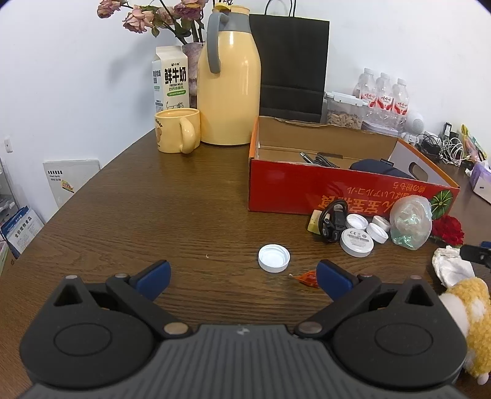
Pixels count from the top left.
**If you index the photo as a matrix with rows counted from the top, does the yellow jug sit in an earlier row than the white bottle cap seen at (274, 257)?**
Yes.

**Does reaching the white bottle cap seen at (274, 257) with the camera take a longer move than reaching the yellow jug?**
No.

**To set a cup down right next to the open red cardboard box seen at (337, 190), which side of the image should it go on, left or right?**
Right.

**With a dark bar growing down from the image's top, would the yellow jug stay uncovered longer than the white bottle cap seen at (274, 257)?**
No.

